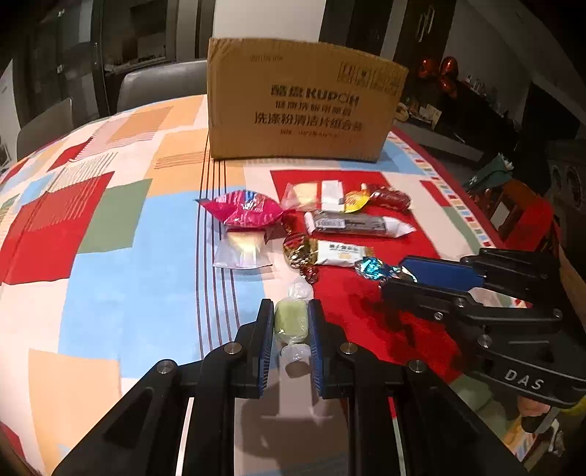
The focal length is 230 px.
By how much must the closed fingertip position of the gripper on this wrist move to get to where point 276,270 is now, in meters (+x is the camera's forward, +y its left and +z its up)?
(0.039, 0.010, 0.018)

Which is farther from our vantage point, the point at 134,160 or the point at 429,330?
the point at 134,160

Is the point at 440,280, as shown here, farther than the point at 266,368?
Yes

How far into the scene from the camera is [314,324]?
9.6cm

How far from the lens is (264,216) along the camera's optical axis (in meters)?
0.161

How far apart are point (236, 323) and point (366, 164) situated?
0.274 metres

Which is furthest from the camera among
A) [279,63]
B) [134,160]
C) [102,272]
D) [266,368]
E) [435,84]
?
[435,84]

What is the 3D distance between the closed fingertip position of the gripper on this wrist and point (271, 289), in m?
0.032

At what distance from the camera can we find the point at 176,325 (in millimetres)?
132

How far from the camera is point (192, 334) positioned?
13.0 centimetres

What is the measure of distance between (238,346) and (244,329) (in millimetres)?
15

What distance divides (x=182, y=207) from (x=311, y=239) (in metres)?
0.127

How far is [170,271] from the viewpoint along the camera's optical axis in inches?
6.12

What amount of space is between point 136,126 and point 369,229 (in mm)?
467

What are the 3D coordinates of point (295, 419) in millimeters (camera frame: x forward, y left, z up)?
(107, -3, -102)

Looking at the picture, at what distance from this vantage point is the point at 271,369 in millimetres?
125

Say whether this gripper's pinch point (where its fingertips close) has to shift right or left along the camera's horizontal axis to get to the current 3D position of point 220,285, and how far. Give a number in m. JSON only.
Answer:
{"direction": "left", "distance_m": 0.050}

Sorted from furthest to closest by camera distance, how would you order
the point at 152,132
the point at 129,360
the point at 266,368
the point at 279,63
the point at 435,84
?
the point at 435,84, the point at 152,132, the point at 279,63, the point at 129,360, the point at 266,368

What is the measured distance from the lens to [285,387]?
119 millimetres

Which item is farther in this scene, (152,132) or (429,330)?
(152,132)

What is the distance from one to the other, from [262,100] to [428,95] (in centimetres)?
272.4

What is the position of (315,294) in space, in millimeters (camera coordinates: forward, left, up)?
(161, -18, -33)

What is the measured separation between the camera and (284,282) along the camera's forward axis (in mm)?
164

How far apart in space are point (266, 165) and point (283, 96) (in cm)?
8.7

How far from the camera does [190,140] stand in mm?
285

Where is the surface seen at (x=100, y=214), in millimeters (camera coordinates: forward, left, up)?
(180, 208, 39)

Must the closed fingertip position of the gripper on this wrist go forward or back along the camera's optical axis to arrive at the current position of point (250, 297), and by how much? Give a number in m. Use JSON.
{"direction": "forward", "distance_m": 0.022}
